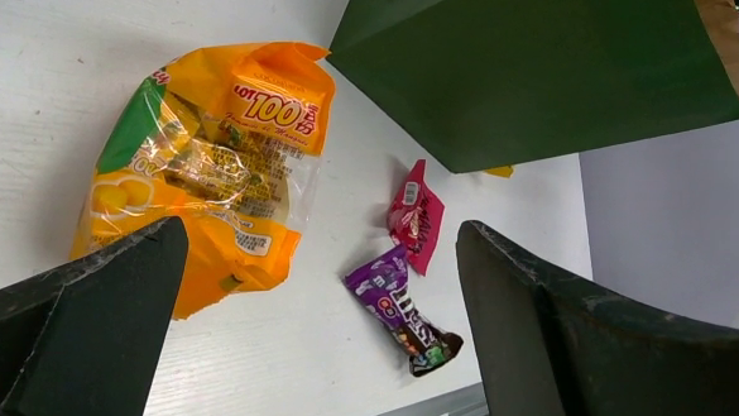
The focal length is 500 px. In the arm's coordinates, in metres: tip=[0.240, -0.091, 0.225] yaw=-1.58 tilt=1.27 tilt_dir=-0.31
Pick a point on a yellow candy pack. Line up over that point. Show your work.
Yellow candy pack: at (215, 144)
Spot straight below the gripper: (91, 266)
Offset right in the image: about 0.030 m
Offset up in the image: about 0.063 m
Image right, in the arm's axes = (cos(yaw), sin(yaw)) = (cos(-1.58), sin(-1.58)) = (-0.009, -1.000)
Image up, in the arm's axes = (-sin(yaw), cos(yaw)) = (1.000, -0.009)
Move = offset right * image right + offset up * image up = 0.030 * (-0.009, -1.000) + 0.063 * (1.000, -0.009) = (0.063, -0.031) m
Target = tip + move = (0.240, -0.091) + (0.063, -0.031) = (0.303, -0.122) m
Length of the move = sqrt(0.063^2 + (-0.031)^2) = 0.070 m
Lined up to begin with (within 0.02 m)? 0.070 >= 0.02, so no
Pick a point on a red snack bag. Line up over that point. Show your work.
Red snack bag: at (417, 210)
Spot straight below the gripper: (91, 266)
Offset right in the image: about 0.301 m
Offset up in the image: about 0.072 m
Image right, in the arm's axes = (cos(yaw), sin(yaw)) = (cos(-1.58), sin(-1.58)) = (-0.009, -1.000)
Image up, in the arm's axes = (-sin(yaw), cos(yaw)) = (1.000, -0.009)
Move = offset right * image right + offset up * image up = 0.301 * (-0.009, -1.000) + 0.072 * (1.000, -0.009) = (0.069, -0.302) m
Target = tip + move = (0.240, -0.091) + (0.069, -0.302) = (0.309, -0.393) m
Length of the move = sqrt(0.069^2 + (-0.302)^2) = 0.310 m
Lined up to begin with (within 0.02 m)? 0.310 >= 0.02, so no
